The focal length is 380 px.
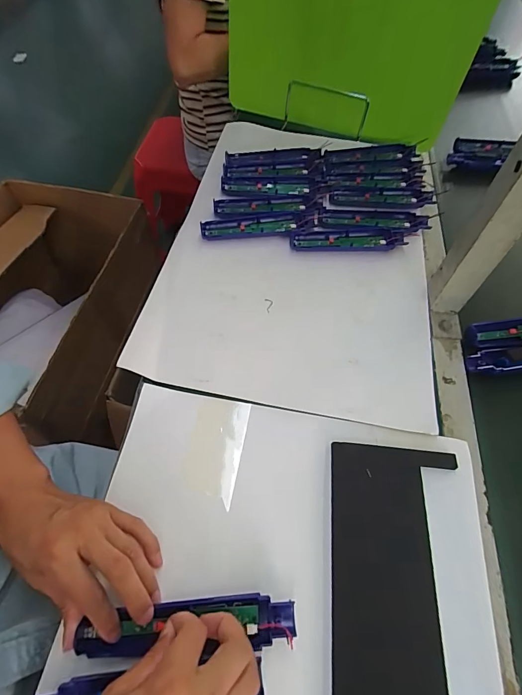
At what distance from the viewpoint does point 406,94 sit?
105.5cm

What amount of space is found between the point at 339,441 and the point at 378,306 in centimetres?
19.7

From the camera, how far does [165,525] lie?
355mm

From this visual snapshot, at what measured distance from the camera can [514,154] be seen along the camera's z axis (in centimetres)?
36.4

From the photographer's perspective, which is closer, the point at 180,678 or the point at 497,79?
the point at 180,678

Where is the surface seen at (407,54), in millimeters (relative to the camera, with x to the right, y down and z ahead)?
(375, -750, 964)

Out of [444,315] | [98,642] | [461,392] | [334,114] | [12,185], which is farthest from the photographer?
[12,185]

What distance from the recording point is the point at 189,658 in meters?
0.25

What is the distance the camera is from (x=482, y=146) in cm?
75.7

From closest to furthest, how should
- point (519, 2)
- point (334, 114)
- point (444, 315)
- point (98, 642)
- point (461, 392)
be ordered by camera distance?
point (98, 642) → point (461, 392) → point (444, 315) → point (334, 114) → point (519, 2)

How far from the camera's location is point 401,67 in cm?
100.9

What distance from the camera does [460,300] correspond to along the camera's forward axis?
1.623 ft

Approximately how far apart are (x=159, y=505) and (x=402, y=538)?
242mm

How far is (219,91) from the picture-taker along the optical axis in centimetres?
89.7

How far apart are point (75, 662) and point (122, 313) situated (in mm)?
657

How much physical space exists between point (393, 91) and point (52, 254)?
1085 mm

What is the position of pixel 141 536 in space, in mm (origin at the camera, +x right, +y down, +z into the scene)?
(-107, 169, 336)

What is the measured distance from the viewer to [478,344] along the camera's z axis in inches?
19.74

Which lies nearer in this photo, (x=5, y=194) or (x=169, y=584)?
(x=169, y=584)

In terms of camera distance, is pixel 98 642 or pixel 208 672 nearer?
pixel 208 672

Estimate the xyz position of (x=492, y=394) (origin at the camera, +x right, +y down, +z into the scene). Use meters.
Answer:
(0.307, 0.062, 0.499)

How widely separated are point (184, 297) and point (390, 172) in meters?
0.45

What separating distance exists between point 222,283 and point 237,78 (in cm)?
78.0
